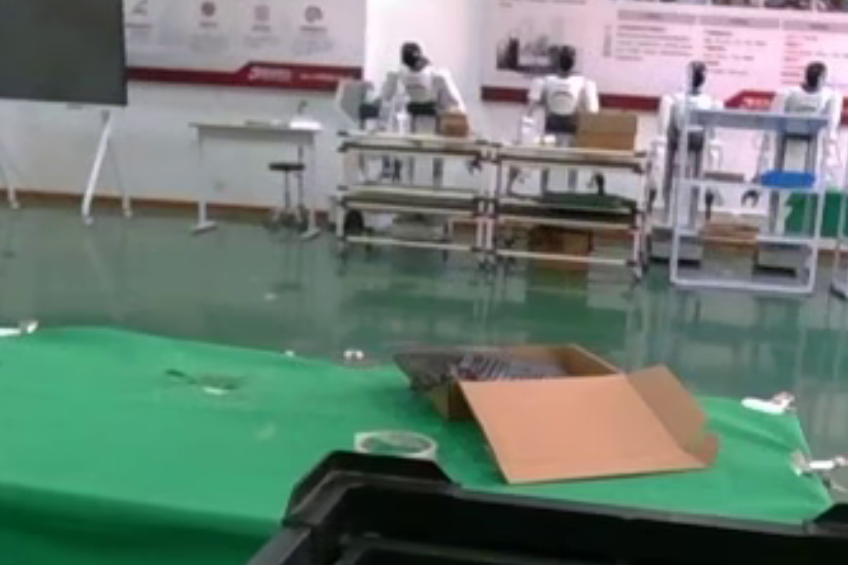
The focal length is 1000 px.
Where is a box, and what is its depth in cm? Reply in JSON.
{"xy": [597, 423], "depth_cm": 117.4}
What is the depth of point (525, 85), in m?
6.784
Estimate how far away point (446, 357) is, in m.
1.342
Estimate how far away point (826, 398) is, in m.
4.448
